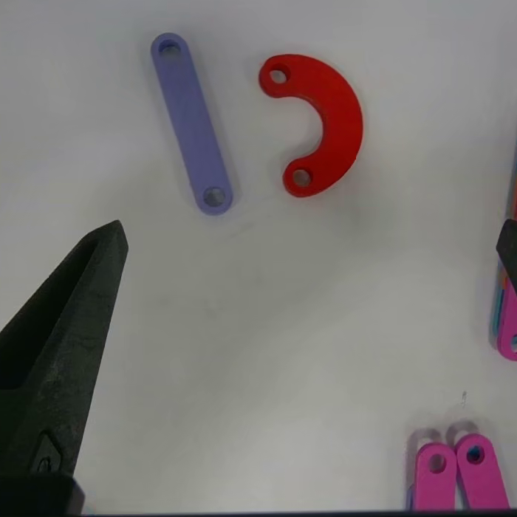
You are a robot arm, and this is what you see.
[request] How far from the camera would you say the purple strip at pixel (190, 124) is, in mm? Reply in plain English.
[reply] The estimated depth of the purple strip at pixel (190, 124) from the camera is 221 millimetres.
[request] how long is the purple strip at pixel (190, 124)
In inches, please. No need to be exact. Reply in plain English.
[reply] The real-world length of the purple strip at pixel (190, 124) comes to approximately 3 inches.
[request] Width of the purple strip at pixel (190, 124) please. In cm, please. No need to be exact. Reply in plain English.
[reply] The breadth of the purple strip at pixel (190, 124) is about 2 centimetres.
